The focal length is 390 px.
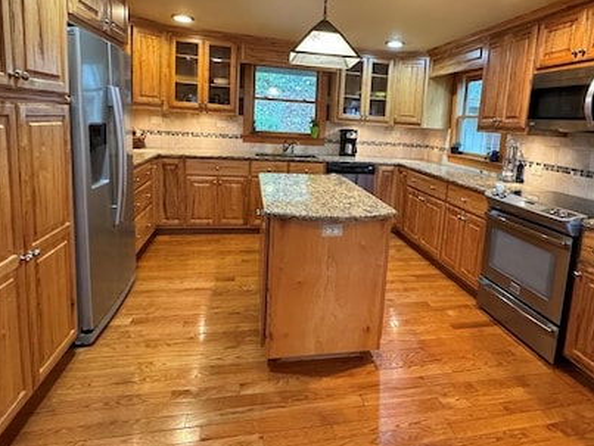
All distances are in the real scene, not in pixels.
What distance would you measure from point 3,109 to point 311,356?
188cm

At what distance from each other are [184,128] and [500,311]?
3.94m

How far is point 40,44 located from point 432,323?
2.74 m

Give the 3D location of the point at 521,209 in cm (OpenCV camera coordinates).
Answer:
(147, -9, 239)

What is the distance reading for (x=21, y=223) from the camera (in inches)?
66.7

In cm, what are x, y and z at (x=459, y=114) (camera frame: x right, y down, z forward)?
(201, -135, 446)

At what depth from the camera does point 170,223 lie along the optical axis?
4.49 metres

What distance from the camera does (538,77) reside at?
8.53 feet

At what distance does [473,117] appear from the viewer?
164 inches

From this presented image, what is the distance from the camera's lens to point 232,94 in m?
4.52

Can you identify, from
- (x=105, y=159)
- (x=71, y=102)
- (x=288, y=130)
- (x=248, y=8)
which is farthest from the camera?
(x=288, y=130)

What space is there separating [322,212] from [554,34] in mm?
2216

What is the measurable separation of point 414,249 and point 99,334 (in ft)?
10.0

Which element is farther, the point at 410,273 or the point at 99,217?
the point at 410,273

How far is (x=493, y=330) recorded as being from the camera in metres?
2.68

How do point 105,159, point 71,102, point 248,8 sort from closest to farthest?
point 71,102 < point 105,159 < point 248,8

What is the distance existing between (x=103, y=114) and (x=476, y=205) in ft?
8.89

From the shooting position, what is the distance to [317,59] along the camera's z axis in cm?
248

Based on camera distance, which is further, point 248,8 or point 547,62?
point 248,8

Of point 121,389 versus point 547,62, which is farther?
point 547,62

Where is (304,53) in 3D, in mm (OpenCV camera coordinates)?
(54, -1069, 2316)

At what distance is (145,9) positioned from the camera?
11.6ft

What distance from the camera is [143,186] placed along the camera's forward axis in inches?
147
